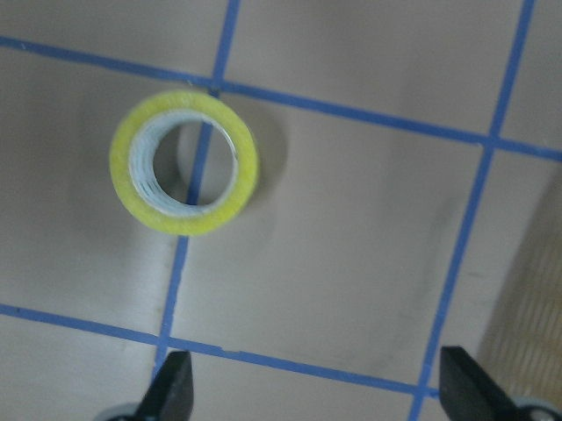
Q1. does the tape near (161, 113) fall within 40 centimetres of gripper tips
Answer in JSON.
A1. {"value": true}

